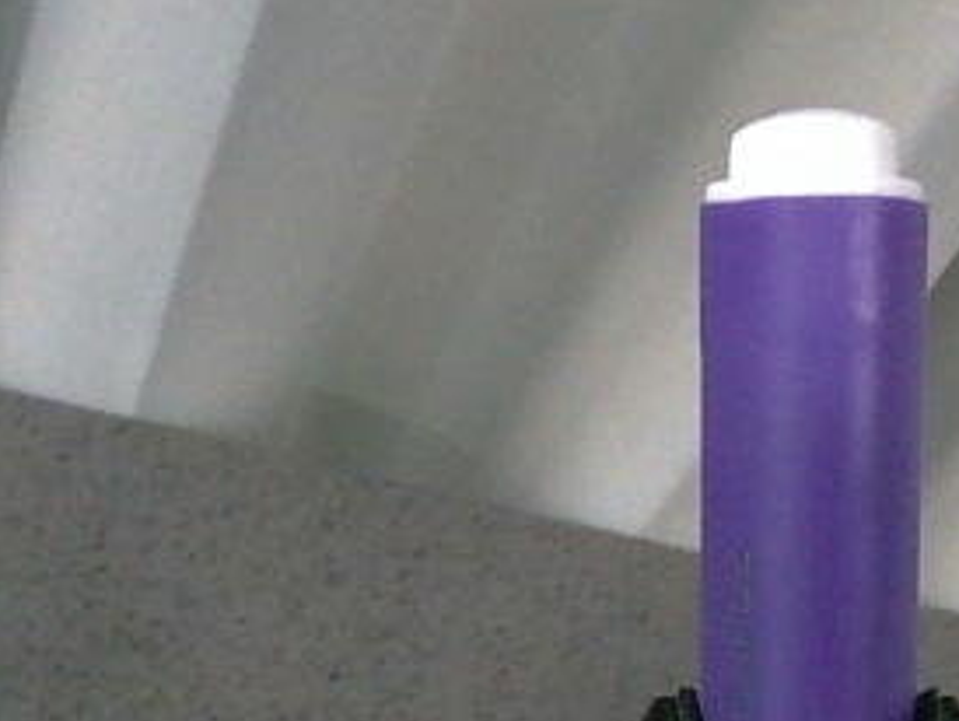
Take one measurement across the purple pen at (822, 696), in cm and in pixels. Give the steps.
Actual size ≈ 1.4 cm
Edges: (700, 694), (910, 699)
Size in pixels = √((910 − 700)² + (699 − 694)²) = 210 px
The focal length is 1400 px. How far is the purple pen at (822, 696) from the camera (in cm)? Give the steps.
Distance from the camera = focal length × actual size / size in pixels = 1400 × 1.4 / 210 = 9.3 cm
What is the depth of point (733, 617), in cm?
9.0
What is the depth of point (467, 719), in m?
0.350
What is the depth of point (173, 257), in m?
0.337
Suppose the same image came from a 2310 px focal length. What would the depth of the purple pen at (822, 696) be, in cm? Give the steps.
Distance from the camera = focal length × actual size / size in pixels = 2310 × 1.4 / 210 = 15.4 cm
